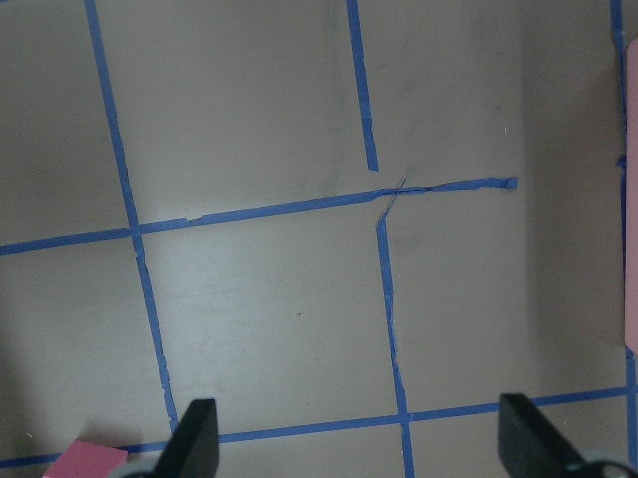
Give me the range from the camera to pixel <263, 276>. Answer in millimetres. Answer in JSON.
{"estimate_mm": 468}
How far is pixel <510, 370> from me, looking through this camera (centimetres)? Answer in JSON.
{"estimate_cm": 47.6}
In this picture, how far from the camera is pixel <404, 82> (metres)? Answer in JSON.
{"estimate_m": 0.431}
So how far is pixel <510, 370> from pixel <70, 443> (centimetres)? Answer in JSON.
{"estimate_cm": 48.3}
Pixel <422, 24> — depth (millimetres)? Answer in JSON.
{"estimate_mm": 421}
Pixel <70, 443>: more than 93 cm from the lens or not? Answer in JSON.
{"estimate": false}
